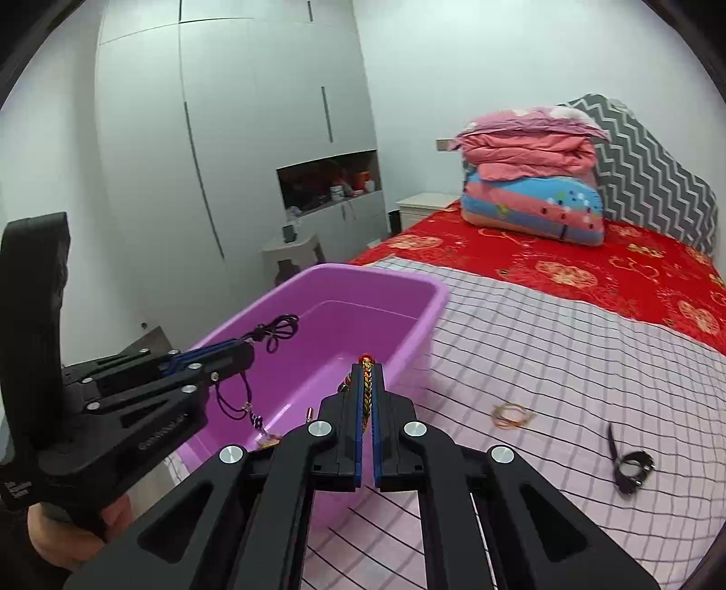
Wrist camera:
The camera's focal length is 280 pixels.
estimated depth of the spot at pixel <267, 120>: 1381 millimetres
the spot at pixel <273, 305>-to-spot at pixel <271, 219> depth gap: 1247 millimetres
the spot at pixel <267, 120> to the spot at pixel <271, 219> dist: 670 millimetres
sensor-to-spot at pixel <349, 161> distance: 2345 millimetres
